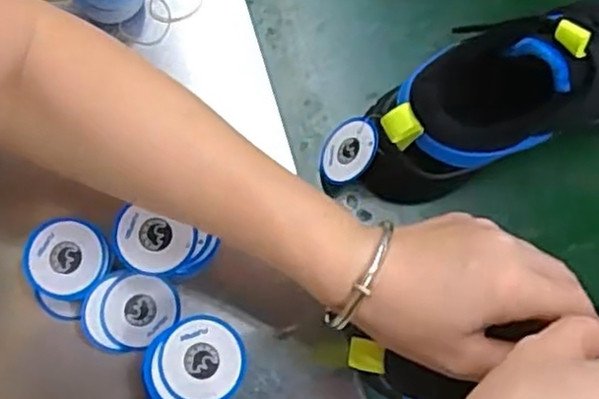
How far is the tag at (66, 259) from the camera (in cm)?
43.5
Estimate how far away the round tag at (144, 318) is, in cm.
43.5
